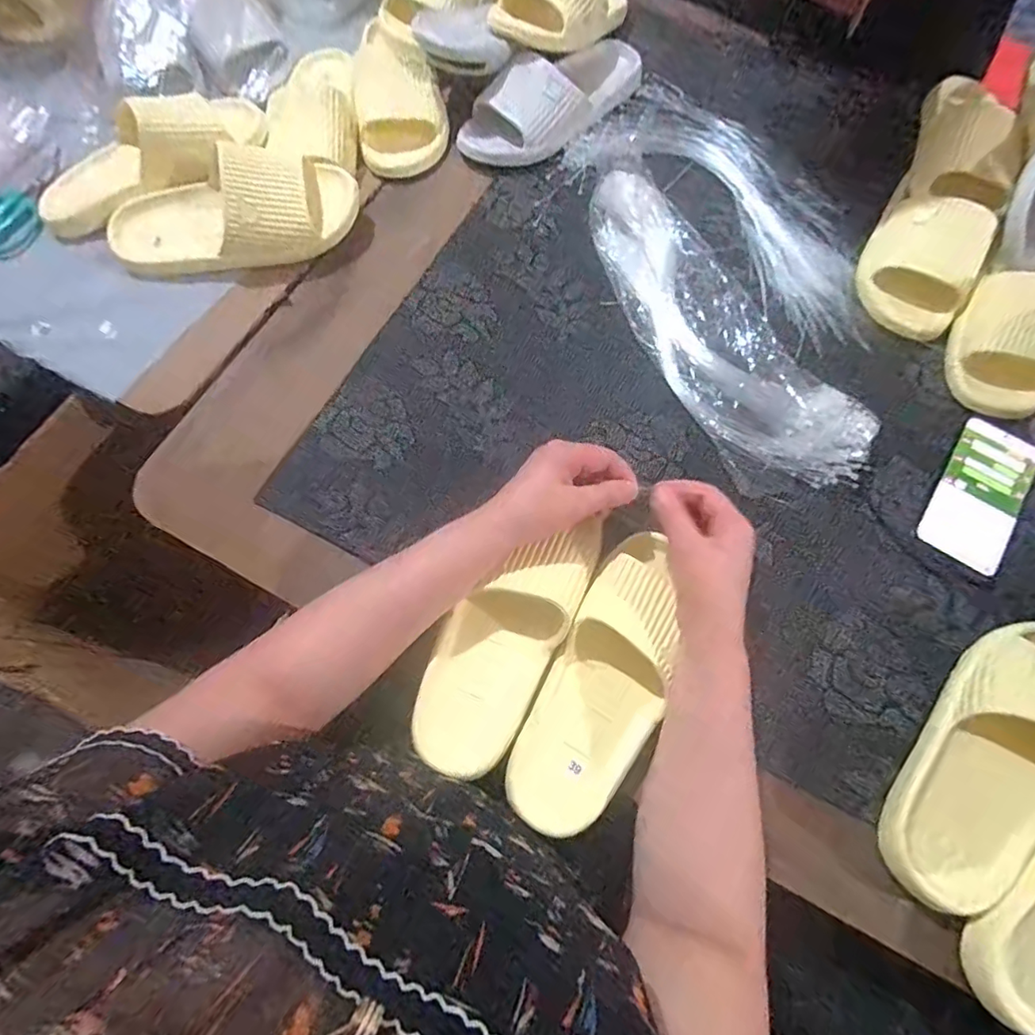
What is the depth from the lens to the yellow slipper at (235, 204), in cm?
56.8
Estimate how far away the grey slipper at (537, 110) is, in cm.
65.1
